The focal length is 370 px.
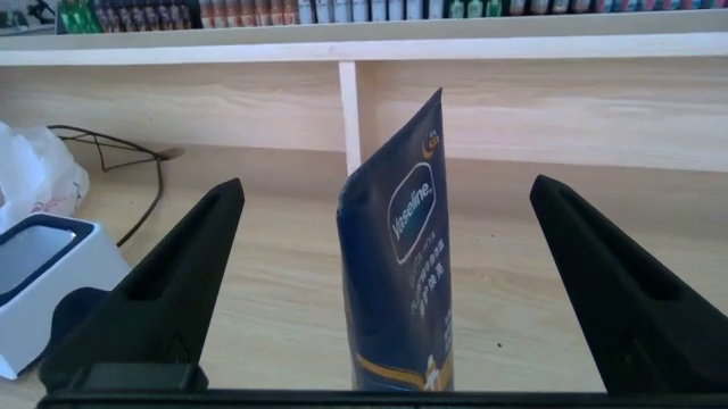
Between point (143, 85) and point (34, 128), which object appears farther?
point (143, 85)

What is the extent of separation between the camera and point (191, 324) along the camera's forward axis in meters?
0.085

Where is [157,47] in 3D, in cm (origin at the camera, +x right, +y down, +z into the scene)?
(-24.4, -18.5, 43.9)

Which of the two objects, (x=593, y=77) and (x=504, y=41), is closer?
(x=504, y=41)

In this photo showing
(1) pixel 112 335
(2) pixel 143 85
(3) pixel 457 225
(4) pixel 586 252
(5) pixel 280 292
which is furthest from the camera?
(2) pixel 143 85

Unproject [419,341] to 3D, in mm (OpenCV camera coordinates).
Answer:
(21, 53, 144)

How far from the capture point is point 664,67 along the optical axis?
1.307 feet

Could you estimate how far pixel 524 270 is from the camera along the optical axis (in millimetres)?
330

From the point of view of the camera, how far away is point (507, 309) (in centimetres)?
29.8

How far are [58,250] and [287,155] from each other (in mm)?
311

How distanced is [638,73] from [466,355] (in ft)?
1.187

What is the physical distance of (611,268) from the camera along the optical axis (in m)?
0.082

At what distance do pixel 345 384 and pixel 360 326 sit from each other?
0.512 feet

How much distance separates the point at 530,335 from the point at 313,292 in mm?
178

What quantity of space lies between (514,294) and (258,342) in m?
0.210

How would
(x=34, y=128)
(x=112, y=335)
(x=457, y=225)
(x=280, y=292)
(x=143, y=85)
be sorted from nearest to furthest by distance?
(x=112, y=335)
(x=280, y=292)
(x=457, y=225)
(x=34, y=128)
(x=143, y=85)

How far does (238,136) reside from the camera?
0.598 metres

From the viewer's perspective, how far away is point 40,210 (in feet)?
1.348

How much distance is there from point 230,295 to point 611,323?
312 mm

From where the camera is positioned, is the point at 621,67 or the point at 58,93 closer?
the point at 621,67

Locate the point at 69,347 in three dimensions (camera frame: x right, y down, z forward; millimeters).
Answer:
(-52, 25, 66)

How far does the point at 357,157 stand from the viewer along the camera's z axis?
444 mm

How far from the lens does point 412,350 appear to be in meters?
0.141
